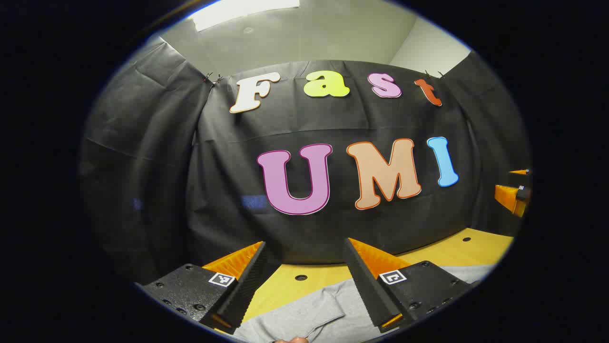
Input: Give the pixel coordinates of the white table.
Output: Can't see any white table.
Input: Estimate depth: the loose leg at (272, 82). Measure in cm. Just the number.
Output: No loose leg in this image.
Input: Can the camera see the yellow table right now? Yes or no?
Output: Yes.
